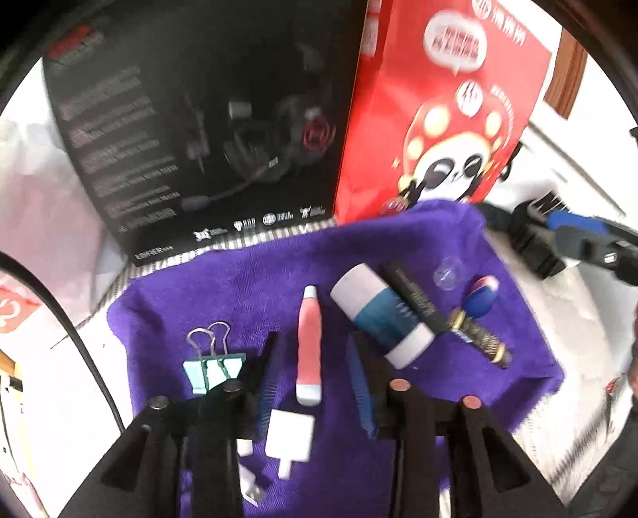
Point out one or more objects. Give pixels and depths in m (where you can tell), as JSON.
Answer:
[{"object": "purple towel", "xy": [247, 286], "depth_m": 0.184}, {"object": "black stick", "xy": [416, 297], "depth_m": 0.190}, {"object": "teal binder clip", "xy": [211, 368], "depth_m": 0.142}, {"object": "clear cap", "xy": [448, 273]}, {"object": "black headset box", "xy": [199, 131], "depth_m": 0.126}, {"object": "pink tube", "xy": [309, 346], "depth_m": 0.162}]

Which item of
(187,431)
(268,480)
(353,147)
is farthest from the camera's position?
(353,147)

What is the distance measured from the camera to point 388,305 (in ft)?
0.522

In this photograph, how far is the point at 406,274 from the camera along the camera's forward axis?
20.4 centimetres

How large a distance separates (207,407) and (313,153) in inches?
7.05

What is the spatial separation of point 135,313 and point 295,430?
13.7cm

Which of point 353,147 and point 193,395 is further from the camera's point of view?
point 353,147

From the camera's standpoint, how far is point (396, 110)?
0.140m

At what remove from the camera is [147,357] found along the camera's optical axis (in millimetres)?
135

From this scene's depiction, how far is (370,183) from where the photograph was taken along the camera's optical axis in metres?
0.196

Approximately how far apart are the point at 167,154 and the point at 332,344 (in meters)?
0.181

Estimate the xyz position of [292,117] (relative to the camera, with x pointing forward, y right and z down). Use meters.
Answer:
(0.142, -0.016, -0.109)

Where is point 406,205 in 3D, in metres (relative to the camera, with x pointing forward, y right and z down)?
(0.226, 0.092, -0.071)

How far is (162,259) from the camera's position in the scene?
206 millimetres

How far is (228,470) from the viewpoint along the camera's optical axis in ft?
0.137

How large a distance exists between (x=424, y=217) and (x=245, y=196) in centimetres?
16.3

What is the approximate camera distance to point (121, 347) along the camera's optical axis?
0.160 m

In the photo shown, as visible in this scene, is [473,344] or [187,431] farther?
[473,344]
